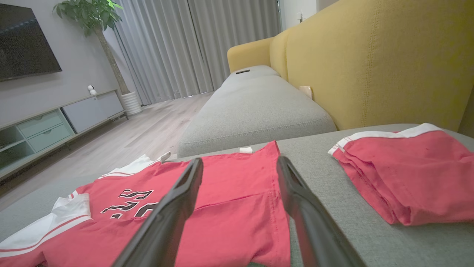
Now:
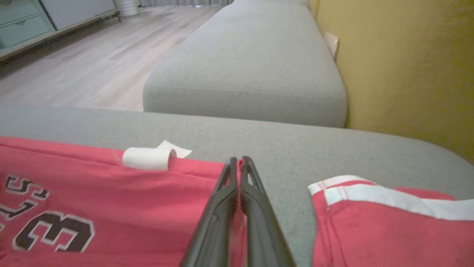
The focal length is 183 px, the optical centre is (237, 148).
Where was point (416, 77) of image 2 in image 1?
[370, 87]
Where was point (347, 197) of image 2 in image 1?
[351, 140]
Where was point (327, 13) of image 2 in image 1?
[296, 75]
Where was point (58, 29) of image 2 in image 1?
[78, 133]
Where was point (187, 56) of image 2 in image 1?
[206, 119]
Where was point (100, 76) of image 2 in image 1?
[120, 161]
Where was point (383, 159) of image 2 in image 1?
hidden
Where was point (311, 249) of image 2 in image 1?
[344, 178]
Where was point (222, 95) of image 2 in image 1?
[241, 136]
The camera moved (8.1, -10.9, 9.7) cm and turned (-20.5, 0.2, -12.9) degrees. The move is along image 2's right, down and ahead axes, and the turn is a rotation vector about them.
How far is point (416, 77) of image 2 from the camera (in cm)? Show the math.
Same point in image 1: (370, 87)
Lens distortion: too large to triangulate
Depth: about 29.8 cm
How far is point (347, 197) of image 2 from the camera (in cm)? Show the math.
Same point in image 1: (351, 140)
Lens distortion: small
Corrected for the turn = (351, 140) rotated by (20.5, -0.2, 12.9) degrees = (363, 99)
Parallax in y = 99 - 197 = -98 px
Pixels from centre = 99 - 148 = -49 px
Depth = (focal length * move down - pixels from centre * move ahead) / parallax = (183 * (-10.9) - (-49) * 9.7) / (-98) = (-1994.7 - (-475.3)) / (-98) = -1519.4 / (-98) = 15.5 cm
